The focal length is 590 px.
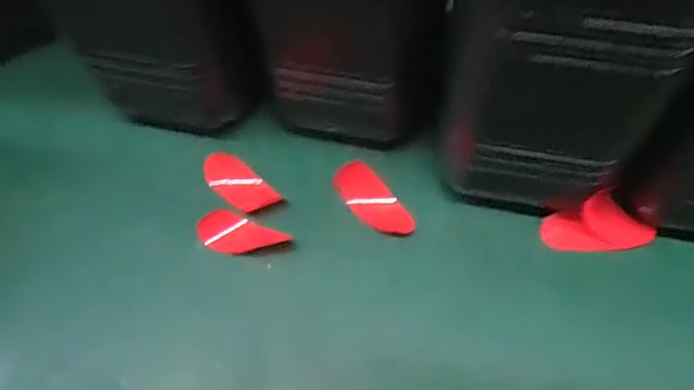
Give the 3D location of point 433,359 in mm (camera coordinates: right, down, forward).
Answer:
(33, 64, 229)

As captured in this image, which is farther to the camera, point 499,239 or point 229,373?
point 499,239

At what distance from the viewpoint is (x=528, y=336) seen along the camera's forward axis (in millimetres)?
234

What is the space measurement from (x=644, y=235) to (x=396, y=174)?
0.107 metres

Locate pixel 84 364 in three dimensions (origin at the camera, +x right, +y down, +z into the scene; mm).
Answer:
(-104, 67, 235)

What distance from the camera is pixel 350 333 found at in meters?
0.234

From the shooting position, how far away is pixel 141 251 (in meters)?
0.260

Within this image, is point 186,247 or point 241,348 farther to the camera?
point 186,247

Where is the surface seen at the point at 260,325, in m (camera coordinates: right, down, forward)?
(-0.035, 0.052, 0.237)

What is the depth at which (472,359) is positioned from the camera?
23.0cm

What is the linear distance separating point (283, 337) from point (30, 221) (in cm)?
12.9

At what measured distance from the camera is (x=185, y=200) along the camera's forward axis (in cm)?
26.9

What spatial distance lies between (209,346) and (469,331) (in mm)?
103

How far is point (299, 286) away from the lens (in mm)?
245

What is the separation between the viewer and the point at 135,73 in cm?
24.6

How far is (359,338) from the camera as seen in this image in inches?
9.18

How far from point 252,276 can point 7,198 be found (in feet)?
0.397

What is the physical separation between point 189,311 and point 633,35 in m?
0.187

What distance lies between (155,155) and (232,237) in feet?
0.190

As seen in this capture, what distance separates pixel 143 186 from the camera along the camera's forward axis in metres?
0.273

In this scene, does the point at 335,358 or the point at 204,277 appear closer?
the point at 335,358
